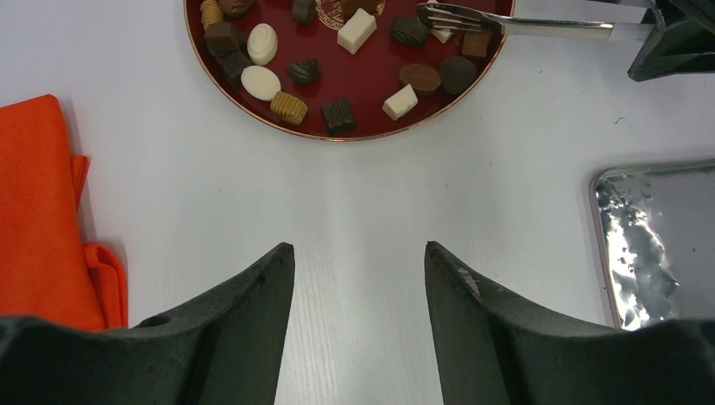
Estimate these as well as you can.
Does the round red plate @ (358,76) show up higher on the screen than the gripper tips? yes
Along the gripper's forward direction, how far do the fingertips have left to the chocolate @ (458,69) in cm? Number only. 20.9
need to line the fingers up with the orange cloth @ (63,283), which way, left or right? left
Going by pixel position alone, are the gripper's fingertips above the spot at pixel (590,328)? yes
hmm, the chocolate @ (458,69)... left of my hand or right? right
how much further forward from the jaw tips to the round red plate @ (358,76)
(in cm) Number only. 22.3
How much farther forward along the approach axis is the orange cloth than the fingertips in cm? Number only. 6.2
